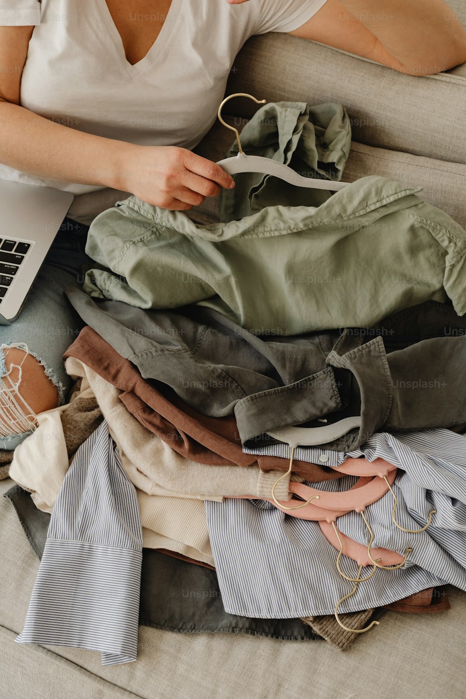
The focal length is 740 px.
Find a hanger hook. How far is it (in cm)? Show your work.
Pixel: (347, 598)
Edge pixels: (355, 633), (359, 566)
Apparent size = sqrt((359 - 355)**2 + (633 - 566)**2) = 67 px
Physical size ~ 7.5 cm
Depth = focal length * physical size / apparent size = 740 * 7.5 / 67 = 82.8 cm
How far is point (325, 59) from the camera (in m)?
1.128
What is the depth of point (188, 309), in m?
0.999
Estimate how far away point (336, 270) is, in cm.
93.4
